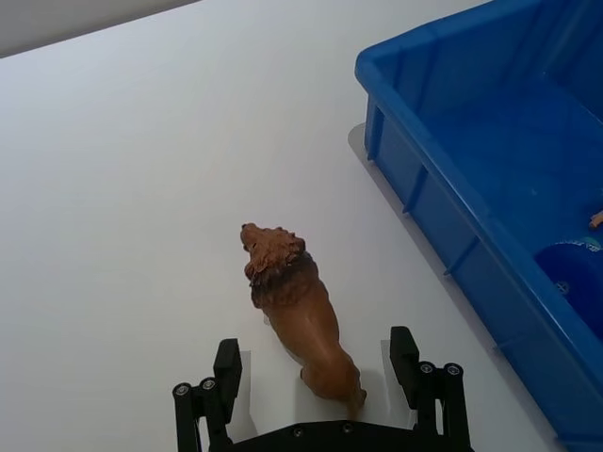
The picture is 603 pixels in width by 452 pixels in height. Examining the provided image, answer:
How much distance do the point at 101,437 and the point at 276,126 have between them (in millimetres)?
215

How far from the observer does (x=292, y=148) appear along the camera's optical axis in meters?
0.264

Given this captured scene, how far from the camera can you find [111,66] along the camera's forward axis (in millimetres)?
311

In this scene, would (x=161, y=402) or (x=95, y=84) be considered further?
(x=95, y=84)

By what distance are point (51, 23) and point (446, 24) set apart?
33.9cm

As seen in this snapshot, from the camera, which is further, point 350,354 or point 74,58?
point 74,58

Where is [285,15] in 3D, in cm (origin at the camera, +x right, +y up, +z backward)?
(-1.6, 18.8, -33.8)

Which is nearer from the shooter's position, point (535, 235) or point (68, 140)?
point (535, 235)

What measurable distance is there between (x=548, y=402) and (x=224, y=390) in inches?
5.78

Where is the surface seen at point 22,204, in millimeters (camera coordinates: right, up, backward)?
(-188, 11, -246)

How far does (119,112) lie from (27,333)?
16.7 centimetres

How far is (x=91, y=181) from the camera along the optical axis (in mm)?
255

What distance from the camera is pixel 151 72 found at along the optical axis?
306mm

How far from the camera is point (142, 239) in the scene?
232 mm

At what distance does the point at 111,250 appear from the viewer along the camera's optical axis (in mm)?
229

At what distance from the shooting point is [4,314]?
212 mm

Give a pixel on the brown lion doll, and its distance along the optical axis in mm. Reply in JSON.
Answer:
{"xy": [299, 314], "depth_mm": 150}

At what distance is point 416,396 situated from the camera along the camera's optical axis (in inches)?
5.81
